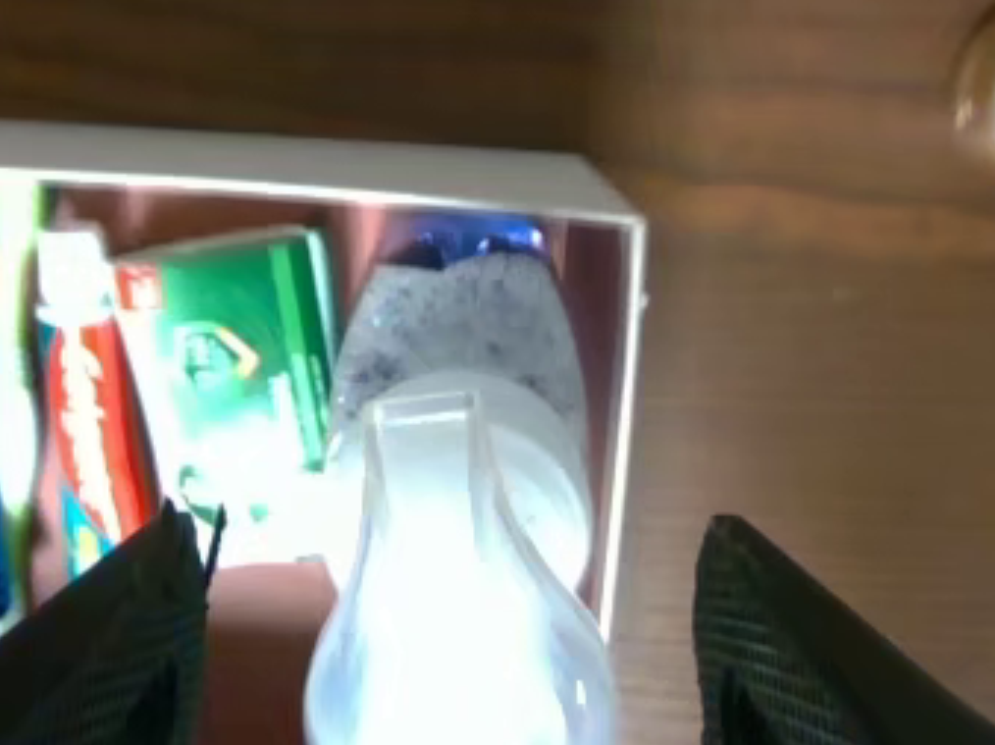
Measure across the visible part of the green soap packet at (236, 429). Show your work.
True size ≈ 8.6 cm
Edges: (218, 239), (250, 562)
Apparent size = √((250 - 218)² + (562 - 239)²) = 325 px
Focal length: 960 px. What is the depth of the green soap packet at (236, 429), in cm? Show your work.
Distance from the camera = focal length × true size / apparent size = 960 × 8.6 / 325 = 25.4 cm
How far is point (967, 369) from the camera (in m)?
0.271
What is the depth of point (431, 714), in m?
0.103
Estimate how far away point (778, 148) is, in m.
0.258
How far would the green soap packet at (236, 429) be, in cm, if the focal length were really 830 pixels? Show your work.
Distance from the camera = focal length × true size / apparent size = 830 × 8.6 / 325 = 22.0 cm
